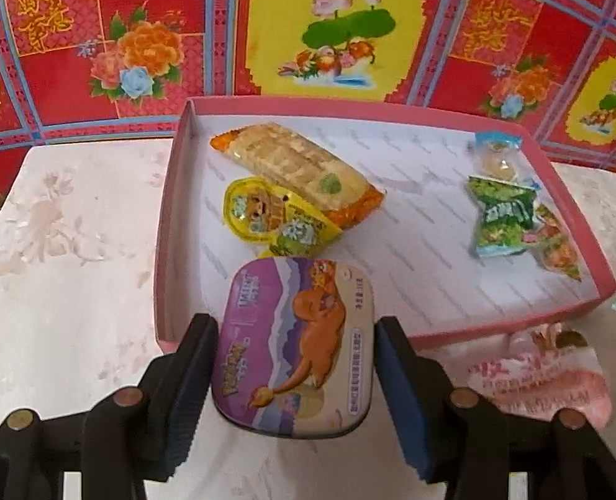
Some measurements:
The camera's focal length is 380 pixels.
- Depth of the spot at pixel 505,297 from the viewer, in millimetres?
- 218 mm
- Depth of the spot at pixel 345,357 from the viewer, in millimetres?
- 108 mm
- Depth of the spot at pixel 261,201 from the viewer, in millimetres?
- 201 mm
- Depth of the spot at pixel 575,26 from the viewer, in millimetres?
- 206 mm
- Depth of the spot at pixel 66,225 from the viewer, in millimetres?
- 197 mm
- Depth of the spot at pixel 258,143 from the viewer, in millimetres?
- 230 mm
